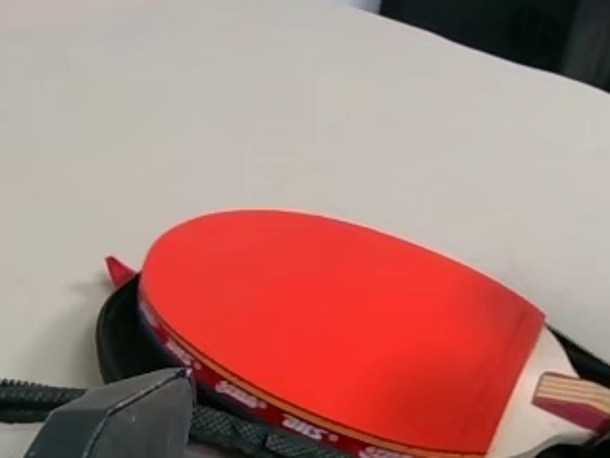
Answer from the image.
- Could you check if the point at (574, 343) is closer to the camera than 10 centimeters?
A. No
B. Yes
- A.
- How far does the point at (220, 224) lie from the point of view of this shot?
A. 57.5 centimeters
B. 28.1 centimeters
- B.
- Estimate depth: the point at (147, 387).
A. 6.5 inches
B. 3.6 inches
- B.
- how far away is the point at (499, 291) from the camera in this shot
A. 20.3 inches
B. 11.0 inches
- B.
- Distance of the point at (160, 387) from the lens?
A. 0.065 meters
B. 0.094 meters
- B.
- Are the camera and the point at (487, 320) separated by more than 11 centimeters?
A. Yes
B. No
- A.
